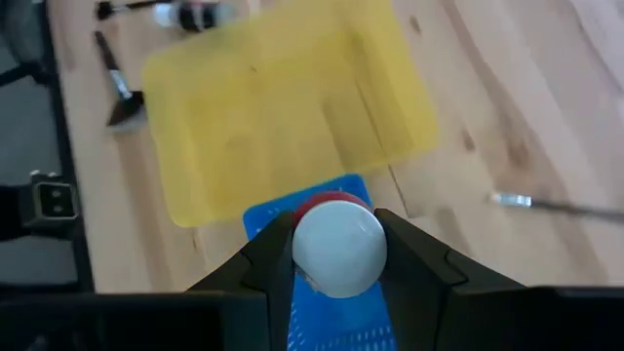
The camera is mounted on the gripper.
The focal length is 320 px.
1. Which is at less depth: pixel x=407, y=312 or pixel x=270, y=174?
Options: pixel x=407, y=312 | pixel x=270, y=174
pixel x=407, y=312
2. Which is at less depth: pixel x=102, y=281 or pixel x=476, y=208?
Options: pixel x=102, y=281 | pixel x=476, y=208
pixel x=476, y=208
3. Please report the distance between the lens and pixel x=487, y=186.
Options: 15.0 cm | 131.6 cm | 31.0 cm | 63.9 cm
31.0 cm
